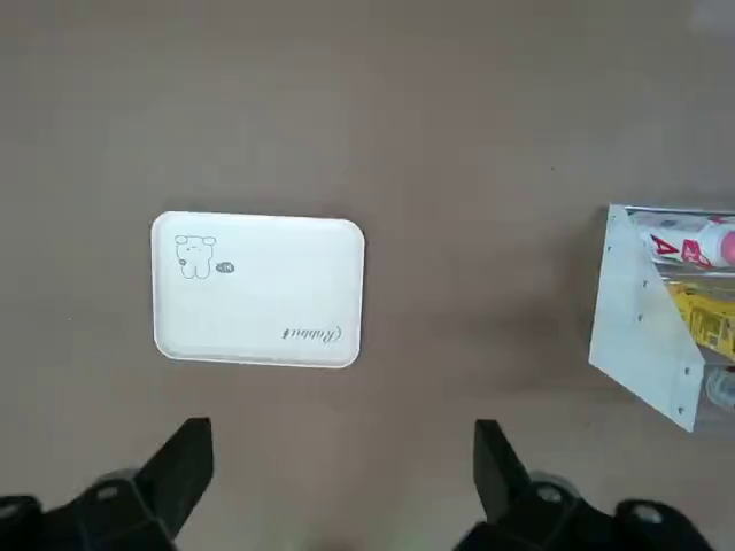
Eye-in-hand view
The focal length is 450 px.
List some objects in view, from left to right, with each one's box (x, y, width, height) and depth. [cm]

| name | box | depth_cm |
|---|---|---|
| white rectangular tray | [152, 211, 213, 157] | 65.8 |
| white bottle | [630, 211, 105, 58] | 47.9 |
| yellow package | [668, 284, 67, 76] | 45.2 |

